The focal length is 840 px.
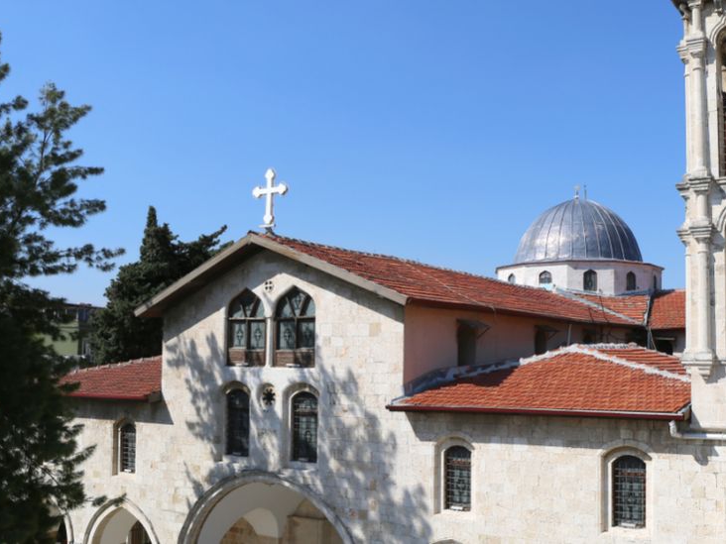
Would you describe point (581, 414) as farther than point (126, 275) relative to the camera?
No

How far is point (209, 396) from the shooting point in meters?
18.8

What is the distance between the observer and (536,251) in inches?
1479

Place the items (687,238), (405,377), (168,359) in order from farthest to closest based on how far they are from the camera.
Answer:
(168,359) > (405,377) > (687,238)

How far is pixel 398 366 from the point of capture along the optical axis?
16451mm

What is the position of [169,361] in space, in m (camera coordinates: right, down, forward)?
(-4.52, 2.08, 19.53)

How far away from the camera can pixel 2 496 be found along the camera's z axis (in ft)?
44.7

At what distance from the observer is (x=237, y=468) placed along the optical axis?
18.2 m

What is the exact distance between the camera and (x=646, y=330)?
28372 millimetres

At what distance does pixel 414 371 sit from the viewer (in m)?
16.7

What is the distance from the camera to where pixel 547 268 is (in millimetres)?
36846

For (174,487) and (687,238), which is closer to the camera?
(687,238)

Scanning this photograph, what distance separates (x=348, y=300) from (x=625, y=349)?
5.88 metres

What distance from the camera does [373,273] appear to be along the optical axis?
1731 cm

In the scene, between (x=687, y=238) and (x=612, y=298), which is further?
(x=612, y=298)

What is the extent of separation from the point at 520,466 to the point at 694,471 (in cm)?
293

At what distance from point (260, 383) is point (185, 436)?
2455mm

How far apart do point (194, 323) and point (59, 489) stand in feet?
16.9

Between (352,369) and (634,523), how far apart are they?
6.03m

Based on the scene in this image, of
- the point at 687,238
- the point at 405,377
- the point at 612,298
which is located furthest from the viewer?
the point at 612,298

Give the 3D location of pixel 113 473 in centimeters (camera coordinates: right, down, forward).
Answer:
(-604, 488, 2030)

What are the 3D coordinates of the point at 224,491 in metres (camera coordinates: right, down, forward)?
(-3.06, 4.87, 18.51)

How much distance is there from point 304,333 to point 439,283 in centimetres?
348
